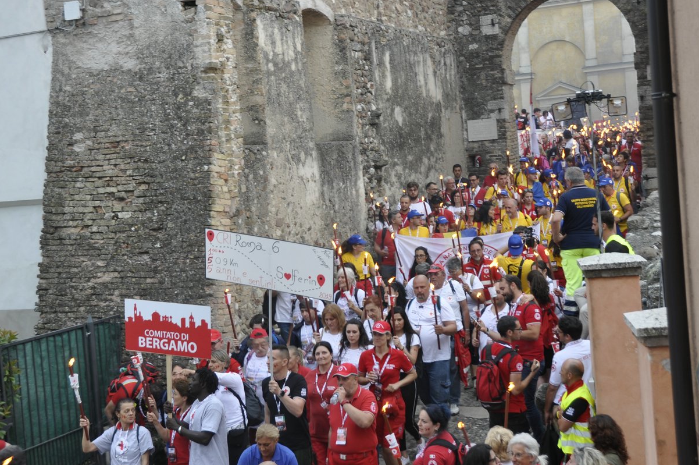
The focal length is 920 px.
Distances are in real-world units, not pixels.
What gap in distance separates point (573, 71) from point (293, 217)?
42920 mm

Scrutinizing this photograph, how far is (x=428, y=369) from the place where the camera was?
903cm

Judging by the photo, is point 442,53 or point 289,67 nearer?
point 289,67

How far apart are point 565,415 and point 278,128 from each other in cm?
837

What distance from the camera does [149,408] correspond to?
7765mm

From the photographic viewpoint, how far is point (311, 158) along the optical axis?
14526mm

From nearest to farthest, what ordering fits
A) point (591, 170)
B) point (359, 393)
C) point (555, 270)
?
1. point (359, 393)
2. point (555, 270)
3. point (591, 170)

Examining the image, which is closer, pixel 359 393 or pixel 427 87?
pixel 359 393

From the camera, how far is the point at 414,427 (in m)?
8.50

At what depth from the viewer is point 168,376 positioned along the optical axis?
7871mm

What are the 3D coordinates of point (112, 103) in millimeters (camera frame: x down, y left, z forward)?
(-1685, 3103, 12102)

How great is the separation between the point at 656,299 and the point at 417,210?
6.27 metres

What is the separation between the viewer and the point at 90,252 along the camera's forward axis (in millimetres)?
12216

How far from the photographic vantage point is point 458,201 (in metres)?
16.5

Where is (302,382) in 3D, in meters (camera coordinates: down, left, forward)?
(1.21, 0.38, 7.46)

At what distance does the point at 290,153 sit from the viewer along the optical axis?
1385 centimetres

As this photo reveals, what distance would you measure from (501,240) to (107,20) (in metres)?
5.89

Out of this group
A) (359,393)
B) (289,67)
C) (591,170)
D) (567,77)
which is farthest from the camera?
(567,77)

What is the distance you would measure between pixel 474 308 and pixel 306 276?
7.67ft

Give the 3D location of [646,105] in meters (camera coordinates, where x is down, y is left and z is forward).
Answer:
(-2.79, -6.54, 19.93)

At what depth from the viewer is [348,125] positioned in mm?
16087

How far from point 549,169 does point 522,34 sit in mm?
37744

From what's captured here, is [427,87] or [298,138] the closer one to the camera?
[298,138]
